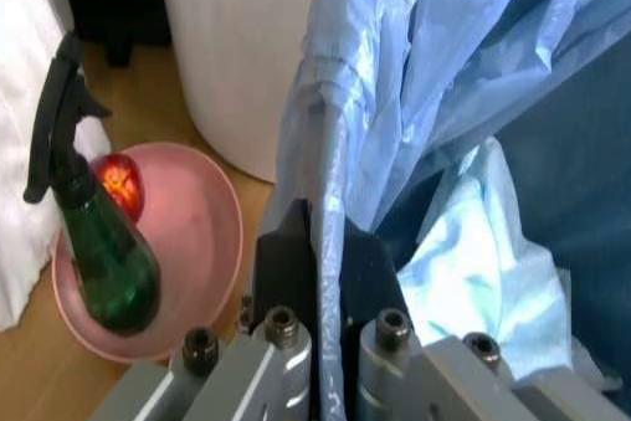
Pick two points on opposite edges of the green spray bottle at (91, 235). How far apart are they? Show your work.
Actual size: about 22.7 cm
Opposite edges: (44, 84), (123, 334)
Size in pixels = sqrt((123 - 44)^2 + (334 - 84)^2) = 262 px
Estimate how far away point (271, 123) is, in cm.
49.5
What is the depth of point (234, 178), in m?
0.569
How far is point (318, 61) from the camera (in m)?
0.129
